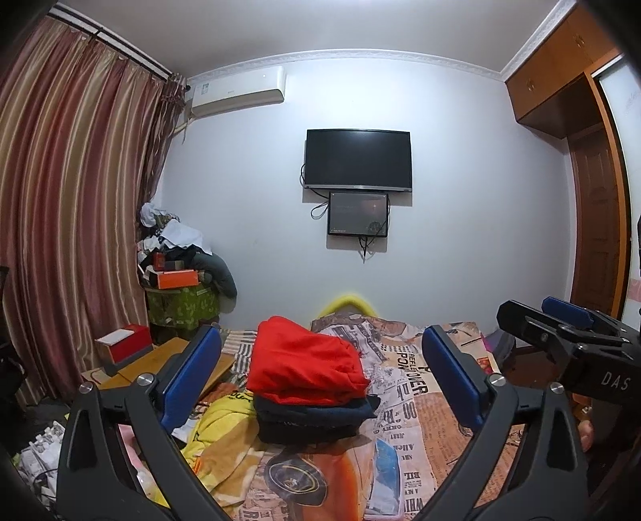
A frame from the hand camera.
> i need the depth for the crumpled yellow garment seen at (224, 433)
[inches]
about 16.3 inches
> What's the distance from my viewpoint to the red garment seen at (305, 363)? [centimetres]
about 44.6 centimetres
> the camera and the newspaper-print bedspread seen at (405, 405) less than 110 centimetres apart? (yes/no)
yes
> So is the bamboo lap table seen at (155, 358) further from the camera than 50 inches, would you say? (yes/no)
no
